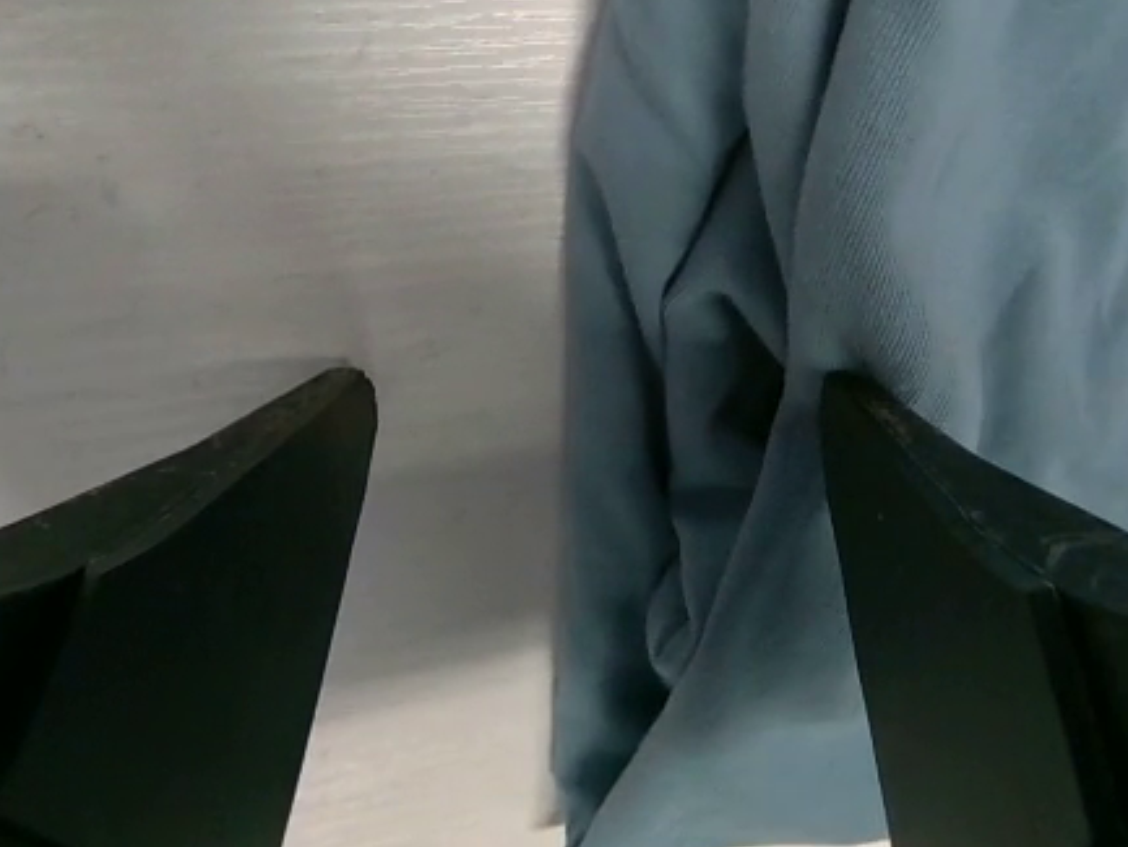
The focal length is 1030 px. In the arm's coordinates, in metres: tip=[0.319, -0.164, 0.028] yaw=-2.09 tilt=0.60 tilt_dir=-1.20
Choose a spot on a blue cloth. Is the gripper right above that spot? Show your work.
Blue cloth: pixel (1032, 89)
Spot straight below the gripper: (559, 355)
Offset right in the image: about 0.062 m
Offset up in the image: about 0.042 m
Image right, in the arm's axes = (cos(yaw), sin(yaw)) = (cos(-2.09), sin(-2.09)) = (-0.496, -0.868)
Image up, in the arm's axes = (-sin(yaw), cos(yaw)) = (0.868, -0.496)
Move = offset right * image right + offset up * image up = 0.062 * (-0.496, -0.868) + 0.042 * (0.868, -0.496) = (0.006, -0.075) m
Goal = tip + move = (0.319, -0.164) + (0.006, -0.075) = (0.325, -0.239) m
Length of the move = sqrt(0.006^2 + (-0.075)^2) = 0.075 m
Lined up (within 0.02 m)? 0.075 >= 0.02, so no
